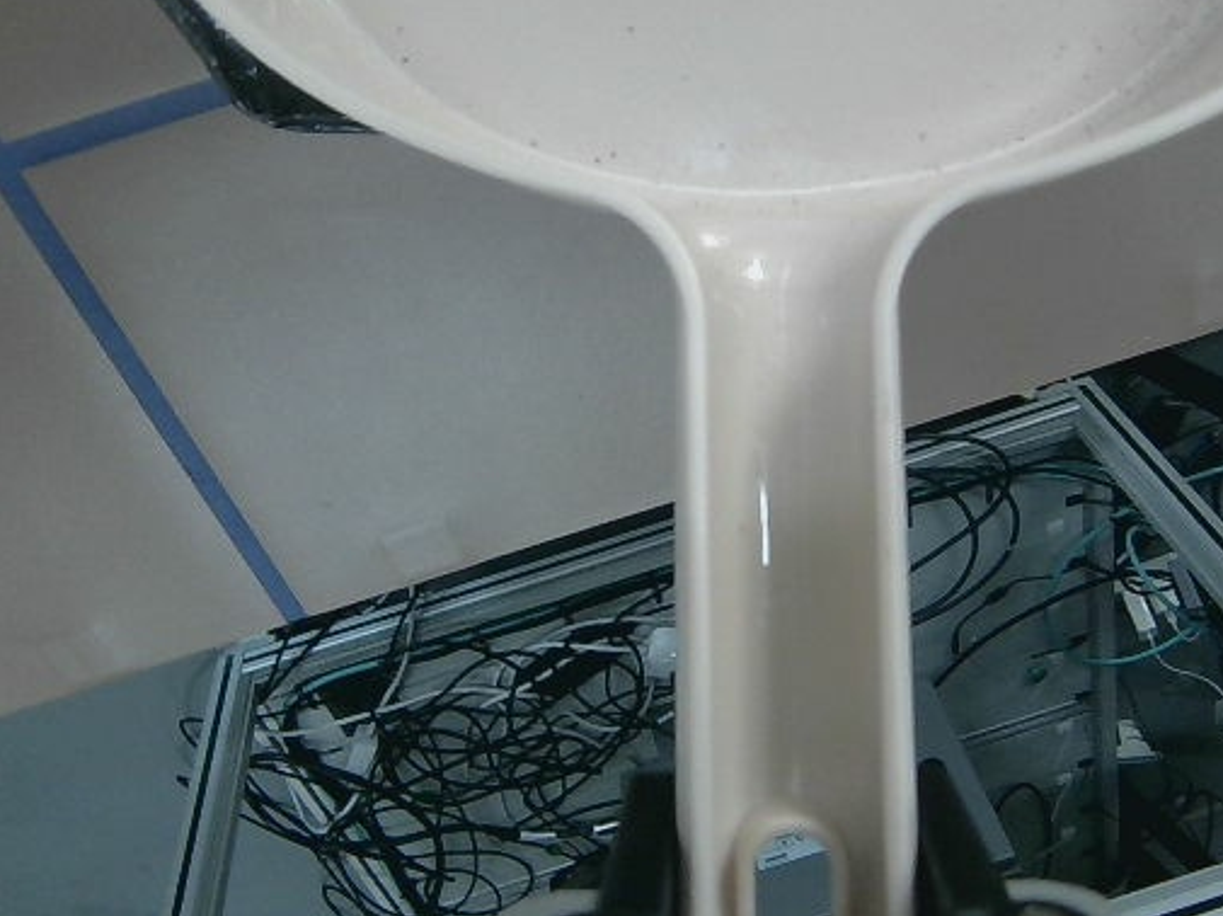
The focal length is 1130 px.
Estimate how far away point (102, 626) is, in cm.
49.7
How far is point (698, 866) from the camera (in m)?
0.131
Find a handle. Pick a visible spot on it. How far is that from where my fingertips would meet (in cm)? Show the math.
Where the fingertips would meet: pixel (782, 839), depth: about 16.0 cm
Handle: pixel (795, 665), depth: about 14.4 cm
Ahead = object depth - fingertip depth = 14.4 - 16.0 = -1.6 cm
Right of the fingertips: about 0.0 cm
Down from the fingertips: about -2.8 cm
Distance = sqrt(ahead^2 + right^2 + down^2) = sqrt((-1.6)^2 + 0.0^2 + (-2.8)^2) = 3.2 cm
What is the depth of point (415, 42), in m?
0.197
